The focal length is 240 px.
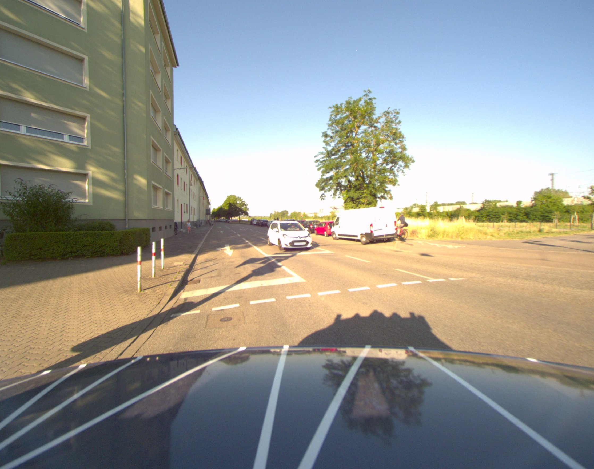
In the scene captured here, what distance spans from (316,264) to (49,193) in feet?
42.5

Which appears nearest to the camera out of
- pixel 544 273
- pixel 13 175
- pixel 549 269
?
pixel 544 273

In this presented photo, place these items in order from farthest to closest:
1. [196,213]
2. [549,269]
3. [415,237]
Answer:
[196,213], [415,237], [549,269]

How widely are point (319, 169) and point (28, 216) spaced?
2693 cm

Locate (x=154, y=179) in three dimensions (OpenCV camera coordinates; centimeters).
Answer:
(-961, -373, 1585)

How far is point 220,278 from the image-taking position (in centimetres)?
741

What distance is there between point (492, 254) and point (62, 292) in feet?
52.0

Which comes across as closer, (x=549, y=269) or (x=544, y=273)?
(x=544, y=273)

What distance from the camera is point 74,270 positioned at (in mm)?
7943

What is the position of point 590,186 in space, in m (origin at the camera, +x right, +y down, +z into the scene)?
(31.30, -5.16, 27.17)

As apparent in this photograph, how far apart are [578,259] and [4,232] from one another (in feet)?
70.5

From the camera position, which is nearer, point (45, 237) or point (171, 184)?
point (45, 237)

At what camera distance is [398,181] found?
26.9 m

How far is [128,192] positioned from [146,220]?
6.02 feet

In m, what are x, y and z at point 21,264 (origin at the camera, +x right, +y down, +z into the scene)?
(-9.41, 1.02, 7.94)

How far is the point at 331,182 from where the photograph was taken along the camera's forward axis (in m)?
30.1

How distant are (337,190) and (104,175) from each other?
79.7 ft

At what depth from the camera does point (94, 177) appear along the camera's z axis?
1199cm

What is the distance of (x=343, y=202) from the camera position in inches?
1335

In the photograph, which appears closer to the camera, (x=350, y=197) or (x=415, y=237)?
(x=415, y=237)

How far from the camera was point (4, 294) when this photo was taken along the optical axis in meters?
5.38

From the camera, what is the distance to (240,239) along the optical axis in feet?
65.0

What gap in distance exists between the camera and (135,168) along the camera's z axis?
1387cm
